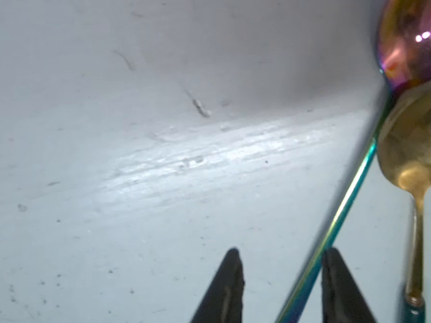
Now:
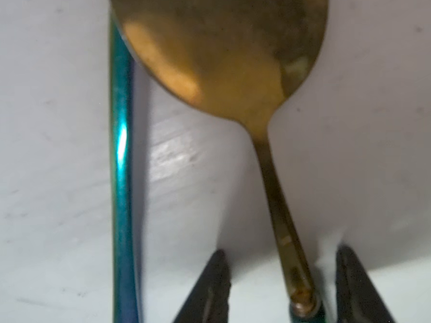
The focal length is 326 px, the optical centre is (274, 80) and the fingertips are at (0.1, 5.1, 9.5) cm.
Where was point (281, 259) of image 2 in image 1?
[411, 275]
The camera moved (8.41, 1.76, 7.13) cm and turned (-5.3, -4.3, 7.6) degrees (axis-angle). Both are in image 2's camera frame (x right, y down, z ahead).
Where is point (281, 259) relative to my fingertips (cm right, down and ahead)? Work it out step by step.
In image 1: (411, 275)
Lens distortion: small
Corrected for the turn = (411, 275) rotated by (5.3, 4.3, -7.6) degrees = (456, 222)
Disparity in x = 456 - 281 = 175 px
Pixels from centre = 456 - 274 = 182 px
Depth = (focal length * move right - pixels from centre * move ahead) / disparity = (326 * 8.41 - 182 * 7.13) / 175 = (2741.66 - 1297.66) / 175 = 1444 / 175 = 8.3 cm
Right of the camera ≈ 0.2 cm
Down from the camera ≈ 4.2 cm
Offset = (right, down, depth) - fingertips = (0.2, 4.2, 8.3) - (0.1, 5.1, 9.5) = (0.1, -0.9, -1.2) cm
Would closing now pinch that exact spot? maybe
